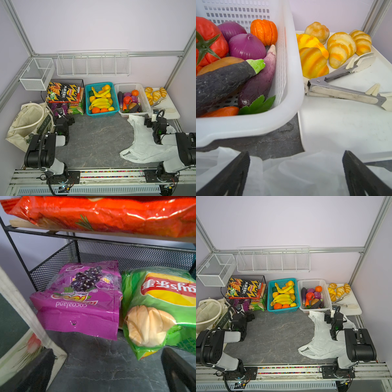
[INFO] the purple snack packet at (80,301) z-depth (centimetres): 16.8
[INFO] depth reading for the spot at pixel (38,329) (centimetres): 15.1
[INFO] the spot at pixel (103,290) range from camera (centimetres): 18.2
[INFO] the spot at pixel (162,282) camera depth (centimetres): 14.2
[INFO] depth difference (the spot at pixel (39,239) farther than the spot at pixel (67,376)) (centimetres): 16.3
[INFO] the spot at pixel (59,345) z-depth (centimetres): 20.3
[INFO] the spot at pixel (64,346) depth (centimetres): 20.1
